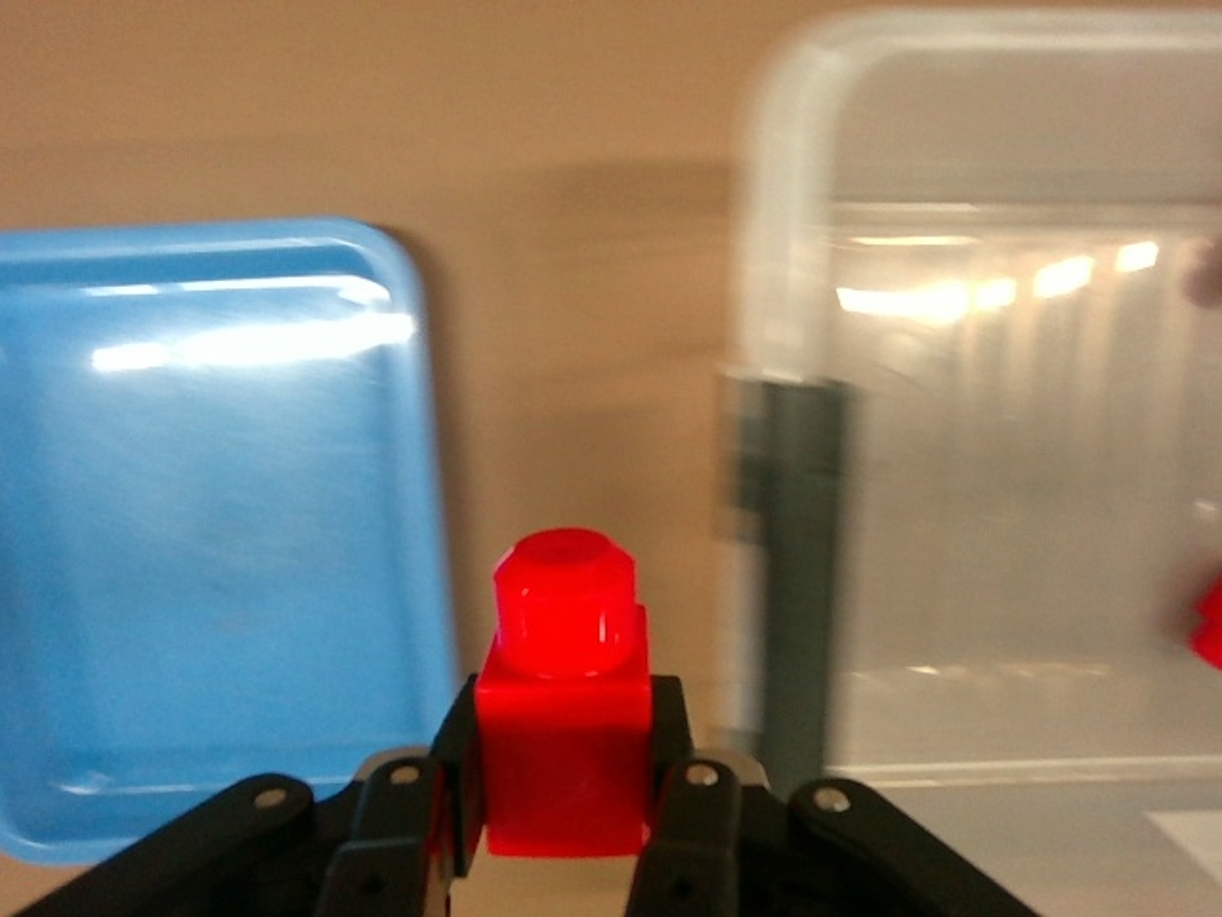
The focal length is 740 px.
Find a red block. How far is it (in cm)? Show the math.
Pixel: (562, 686)
Endpoints: (563, 530), (563, 856)
Size in the image = 856 - 530 = 326 px
Physical size ≈ 6.0 cm
Depth = focal length × physical size / size in the image = 740 × 6.0 / 326 = 13.6 cm
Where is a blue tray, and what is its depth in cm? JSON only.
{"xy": [226, 600], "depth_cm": 40.7}
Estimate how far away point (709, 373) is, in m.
0.39
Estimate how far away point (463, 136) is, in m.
0.36
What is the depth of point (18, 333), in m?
0.38
